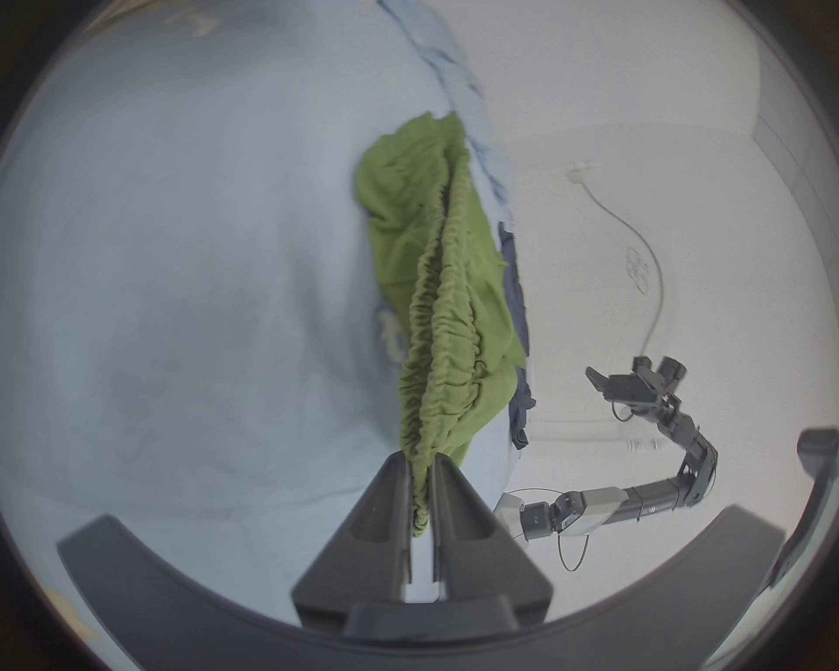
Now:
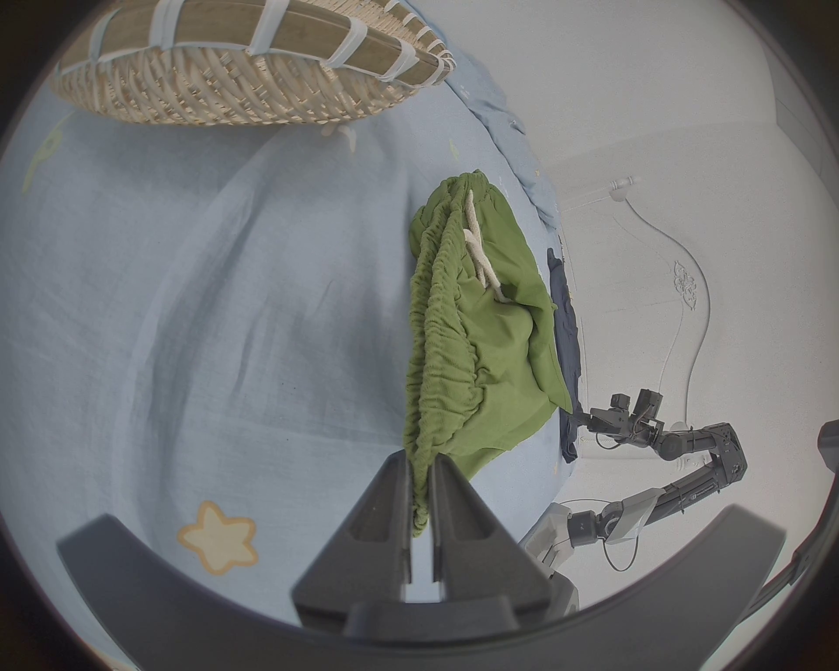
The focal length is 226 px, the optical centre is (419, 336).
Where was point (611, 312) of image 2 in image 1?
[560, 292]
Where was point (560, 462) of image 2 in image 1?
[510, 450]
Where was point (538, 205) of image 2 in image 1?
[491, 174]
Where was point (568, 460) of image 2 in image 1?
[518, 447]
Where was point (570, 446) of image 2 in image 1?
[520, 432]
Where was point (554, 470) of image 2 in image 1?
[504, 458]
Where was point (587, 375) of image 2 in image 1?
[534, 356]
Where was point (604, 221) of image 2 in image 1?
[558, 201]
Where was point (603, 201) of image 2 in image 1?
[558, 181]
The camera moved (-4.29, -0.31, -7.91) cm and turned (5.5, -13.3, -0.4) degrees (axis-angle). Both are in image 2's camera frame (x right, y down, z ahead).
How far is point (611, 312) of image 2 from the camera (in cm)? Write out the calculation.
In image 1: (560, 292)
Lens distortion: too large to triangulate
Estimated depth ≈ 80.7 cm
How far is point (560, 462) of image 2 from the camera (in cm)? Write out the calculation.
In image 1: (510, 450)
Lens distortion: too large to triangulate
Estimated depth ≈ 49.0 cm
